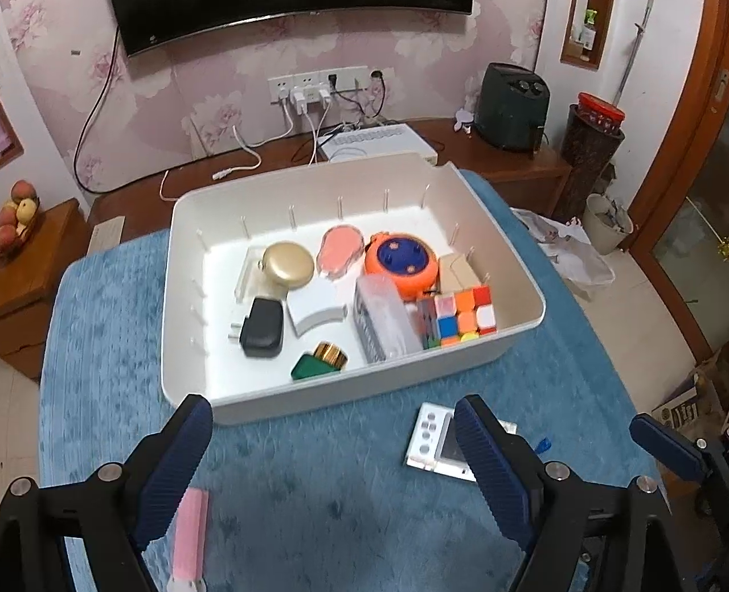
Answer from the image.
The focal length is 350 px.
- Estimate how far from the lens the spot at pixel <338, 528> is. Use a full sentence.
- The picture puts the spot at pixel <338, 528> at a depth of 23.6 cm.
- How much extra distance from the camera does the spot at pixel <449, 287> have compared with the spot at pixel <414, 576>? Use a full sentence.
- The distance from the camera to the spot at pixel <449, 287> exceeds that to the spot at pixel <414, 576> by 13.4 cm.
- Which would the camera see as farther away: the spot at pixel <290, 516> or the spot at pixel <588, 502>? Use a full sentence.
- Comparing the spot at pixel <290, 516> with the spot at pixel <588, 502>, the object at greater depth is the spot at pixel <290, 516>.
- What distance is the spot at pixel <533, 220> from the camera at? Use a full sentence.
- The depth of the spot at pixel <533, 220> is 123.1 cm.
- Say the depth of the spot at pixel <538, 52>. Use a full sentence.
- The spot at pixel <538, 52> is at a depth of 101.4 cm.
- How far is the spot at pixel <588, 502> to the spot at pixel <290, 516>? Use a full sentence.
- The 3D distance between the spot at pixel <588, 502> and the spot at pixel <290, 516> comes to 25.2 cm.
